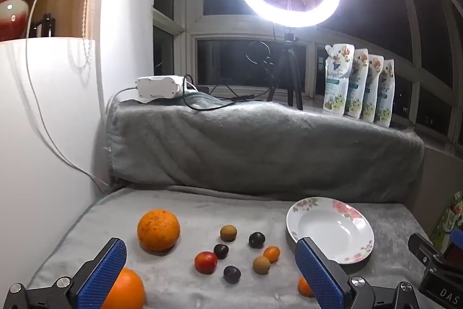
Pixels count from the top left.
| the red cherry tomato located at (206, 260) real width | 0.033 m. |
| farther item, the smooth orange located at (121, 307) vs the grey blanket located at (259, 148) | The grey blanket. |
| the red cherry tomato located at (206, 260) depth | 0.274 m. |
